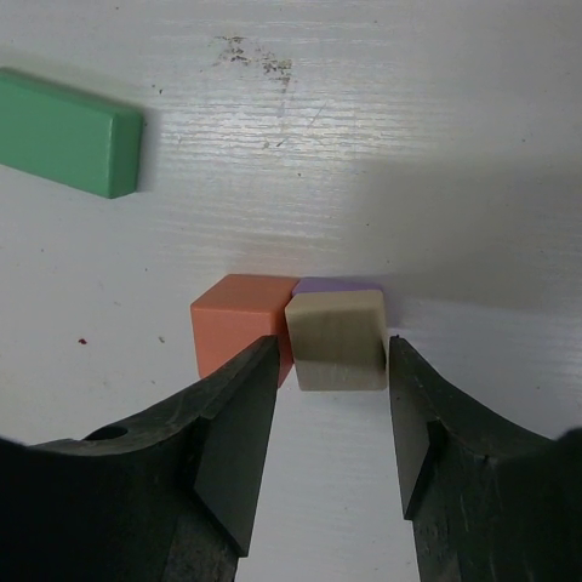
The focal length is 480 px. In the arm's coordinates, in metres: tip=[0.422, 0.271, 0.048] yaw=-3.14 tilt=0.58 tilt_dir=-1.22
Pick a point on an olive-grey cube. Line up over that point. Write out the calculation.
Olive-grey cube: pixel (336, 337)
Spot straight below the gripper: (332, 347)
Gap right in the picture ≈ 0.001 m
Gap up in the picture ≈ 0.003 m
Picture right, in the arm's axes = (cos(yaw), sin(yaw)) = (cos(-3.14), sin(-3.14)) = (-1.000, -0.002)
Picture up, in the arm's axes = (-sin(yaw), cos(yaw)) = (0.002, -1.000)
Move = gap right × picture right + gap up × picture up = 0.001 × (-1.000, -0.002) + 0.003 × (0.002, -1.000) = (-0.001, -0.003) m
Target = tip + move = (0.422, 0.271) + (-0.001, -0.003) = (0.421, 0.268) m
Distance to move = √((-0.001)² + (-0.003)²) = 0.003 m
Lined up already (within 0.02 m)? 0.003 < 0.02, so yes
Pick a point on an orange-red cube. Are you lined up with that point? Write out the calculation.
Orange-red cube: pixel (241, 320)
Spot straight below the gripper: (332, 347)
Gap right in the picture ≈ -0.029 m
Gap up in the picture ≈ 0.007 m
Picture right, in the arm's axes = (cos(yaw), sin(yaw)) = (cos(-3.14), sin(-3.14)) = (-1.000, -0.002)
Picture up, in the arm's axes = (-sin(yaw), cos(yaw)) = (0.002, -1.000)
Move = gap right × picture right + gap up × picture up = -0.029 × (-1.000, -0.002) + 0.007 × (0.002, -1.000) = (0.029, -0.007) m
Target = tip + move = (0.422, 0.271) + (0.029, -0.007) = (0.451, 0.264) m
Distance to move = √(0.029² + (-0.007)²) = 0.030 m
Lined up (within 0.02 m)? 0.030 ≥ 0.02, so no
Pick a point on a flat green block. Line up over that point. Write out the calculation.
Flat green block: pixel (49, 130)
Spot straight below the gripper: (332, 347)
Gap right in the picture ≈ -0.100 m
Gap up in the picture ≈ 0.064 m
Picture right, in the arm's axes = (cos(yaw), sin(yaw)) = (cos(-3.14), sin(-3.14)) = (-1.000, -0.002)
Picture up, in the arm's axes = (-sin(yaw), cos(yaw)) = (0.002, -1.000)
Move = gap right × picture right + gap up × picture up = -0.100 × (-1.000, -0.002) + 0.064 × (0.002, -1.000) = (0.100, -0.064) m
Target = tip + move = (0.422, 0.271) + (0.100, -0.064) = (0.522, 0.207) m
Distance to move = √(0.100² + (-0.064)²) = 0.119 m
Lined up already (within 0.02 m)? 0.119 ≥ 0.02, so no
